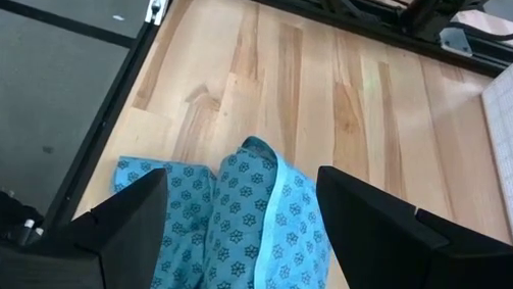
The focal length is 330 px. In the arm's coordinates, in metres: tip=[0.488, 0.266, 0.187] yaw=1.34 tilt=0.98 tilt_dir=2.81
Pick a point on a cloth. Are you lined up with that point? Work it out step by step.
Cloth: at (250, 214)
Spot straight below the gripper: (202, 281)
Error right in the image ≈ 0.031 m
Error up in the image ≈ 0.040 m
Image right, in the arm's axes = (cos(yaw), sin(yaw)) = (cos(1.34), sin(1.34)) = (0.229, 0.973)
Image up, in the arm's axes = (-sin(yaw), cos(yaw)) = (-0.973, 0.229)
Move = error right × image right + error up × image up = 0.031 × (0.229, 0.973) + 0.040 × (-0.973, 0.229) = (-0.032, 0.039) m
Goal = tip + move = (0.488, 0.266) + (-0.032, 0.039) = (0.456, 0.305) m
Distance to move = √((-0.032)² + 0.039²) = 0.050 m
Lined up (within 0.02 m)? 0.050 ≥ 0.02, so no
